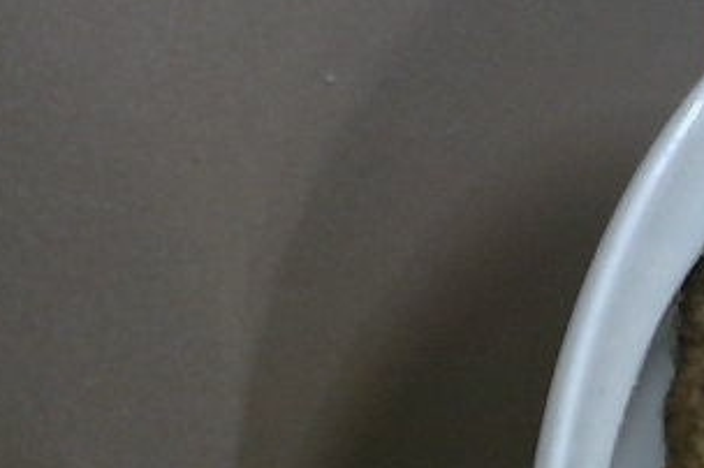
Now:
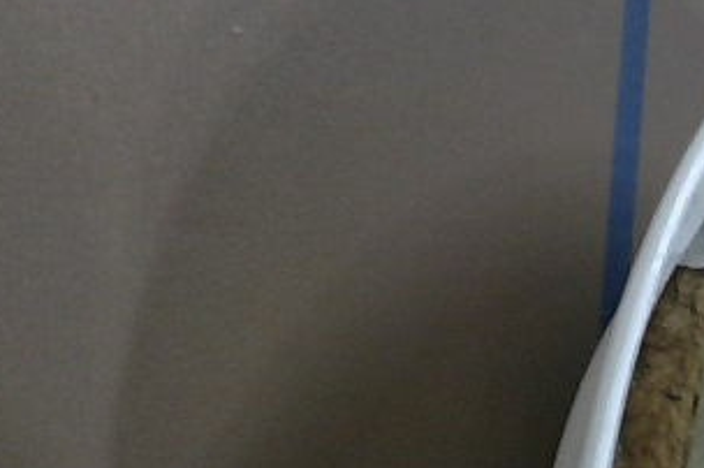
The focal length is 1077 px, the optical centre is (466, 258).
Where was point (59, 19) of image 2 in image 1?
[154, 83]
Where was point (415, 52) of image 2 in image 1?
[509, 83]
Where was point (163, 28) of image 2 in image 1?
[257, 83]
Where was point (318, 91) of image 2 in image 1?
[414, 133]
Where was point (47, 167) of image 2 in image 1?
[151, 236]
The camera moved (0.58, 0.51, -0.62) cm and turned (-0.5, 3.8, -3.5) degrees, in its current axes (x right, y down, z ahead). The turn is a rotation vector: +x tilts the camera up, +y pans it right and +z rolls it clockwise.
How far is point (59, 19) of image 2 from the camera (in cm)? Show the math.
In image 1: (154, 83)
Lens distortion: small
With the camera's turn undone = (154, 83) rotated by (0.5, -3.8, 3.5) degrees = (86, 48)
Disparity in y = 48 - 19 = 29 px
Pixels from centre = 48 - 258 = -210 px
Depth = (focal length × move down - pixels from centre × move ahead) / disparity = (1077 × 0.51 - (-210) × (-0.62)) / 29 = (549.27 - 130.2) / 29 = 419.07 / 29 = 14.5 cm
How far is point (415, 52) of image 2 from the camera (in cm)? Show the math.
In image 1: (509, 83)
Lens distortion: small
With the camera's turn undone = (509, 83) rotated by (0.5, -3.8, 3.5) degrees = (448, 74)
Disparity in x = 448 - 415 = 33 px
Pixels from centre = 448 - 466 = -18 px
Depth = (focal length × move right - pixels from centre × move ahead) / disparity = (1077 × 0.58 - (-18) × (-0.62)) / 33 = (624.66 - 11.16) / 33 = 613.5 / 33 = 18.6 cm
